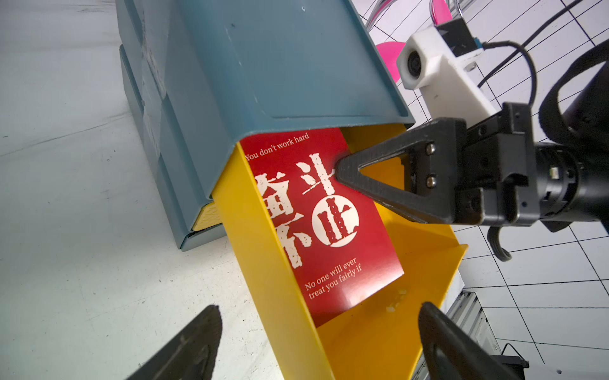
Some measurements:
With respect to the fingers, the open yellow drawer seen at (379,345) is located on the right.
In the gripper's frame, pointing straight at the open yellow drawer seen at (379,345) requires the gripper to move down.
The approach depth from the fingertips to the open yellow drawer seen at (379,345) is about 1.9 cm.
